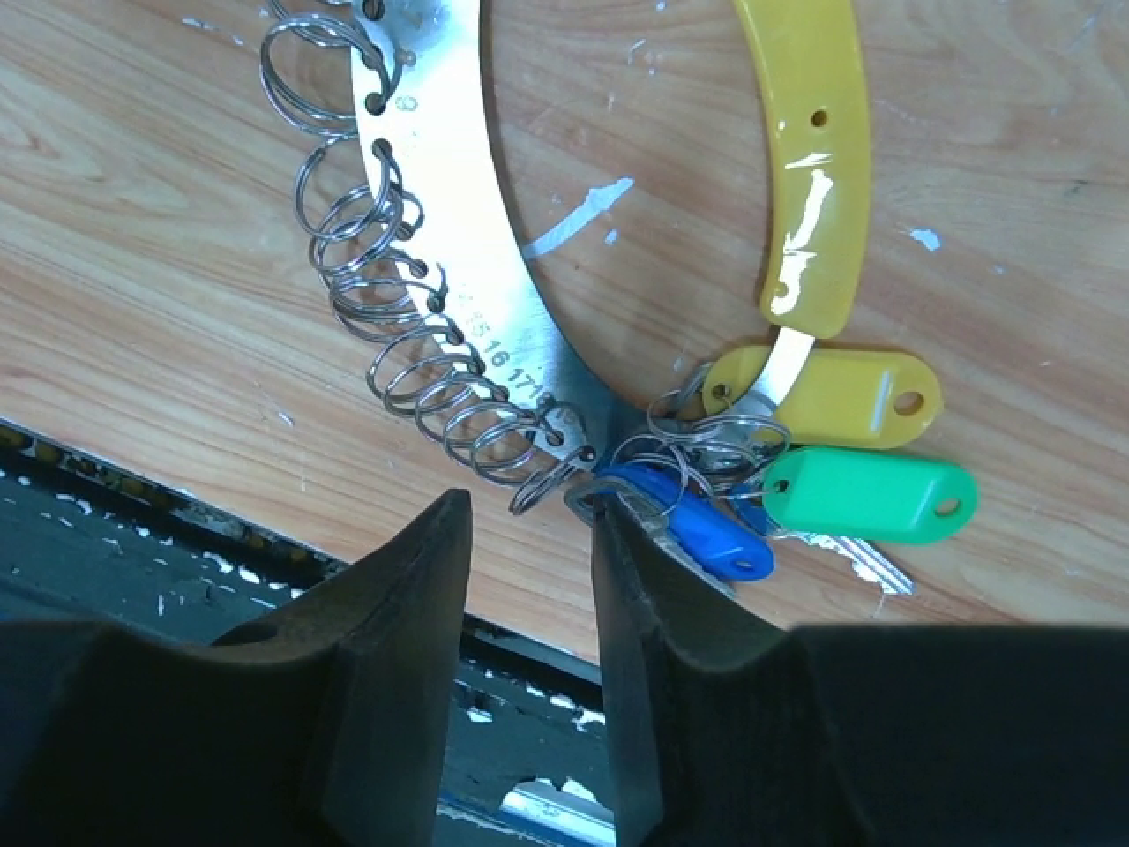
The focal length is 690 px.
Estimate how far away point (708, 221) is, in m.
0.14
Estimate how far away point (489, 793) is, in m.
0.23
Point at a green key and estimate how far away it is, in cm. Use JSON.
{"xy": [868, 494], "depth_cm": 15.3}
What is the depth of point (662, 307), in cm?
14.6
